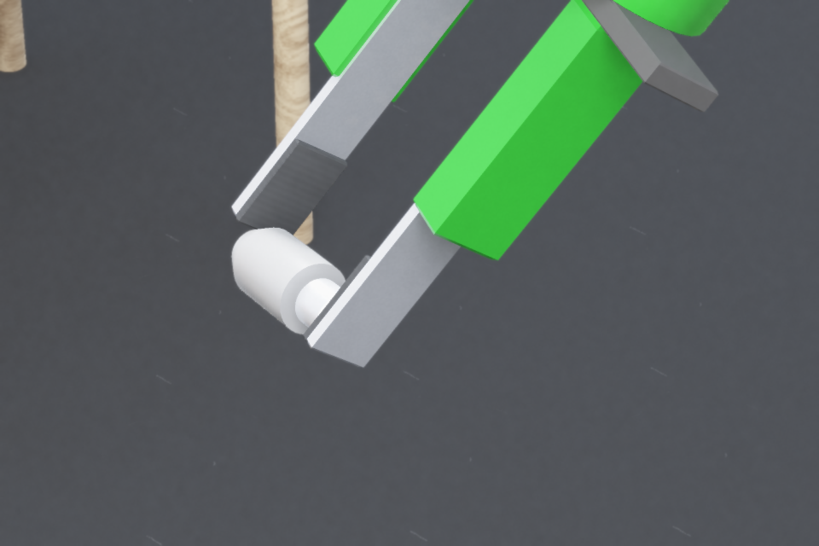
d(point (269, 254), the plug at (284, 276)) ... 0.01 meters
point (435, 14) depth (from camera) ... 0.78 meters
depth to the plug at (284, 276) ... 0.78 meters
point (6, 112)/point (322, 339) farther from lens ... point (6, 112)
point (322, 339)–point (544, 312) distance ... 1.83 meters
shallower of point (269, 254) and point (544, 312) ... point (269, 254)
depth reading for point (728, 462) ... 2.43 meters
